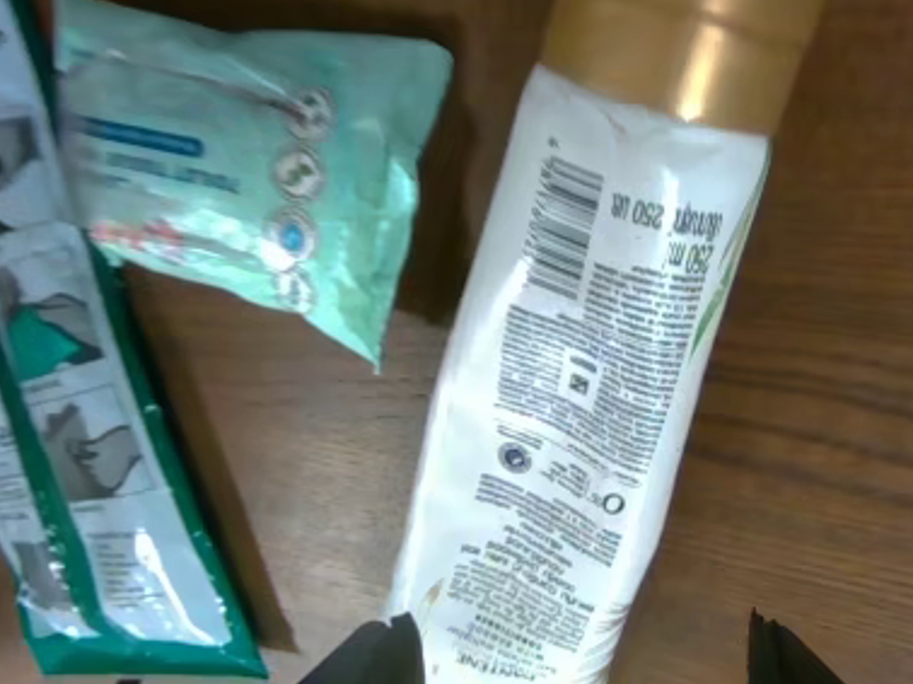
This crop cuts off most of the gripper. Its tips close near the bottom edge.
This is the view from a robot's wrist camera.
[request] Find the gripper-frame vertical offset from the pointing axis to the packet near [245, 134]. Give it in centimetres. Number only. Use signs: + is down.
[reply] -4.6
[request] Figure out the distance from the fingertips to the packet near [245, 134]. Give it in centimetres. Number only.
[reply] 16.1
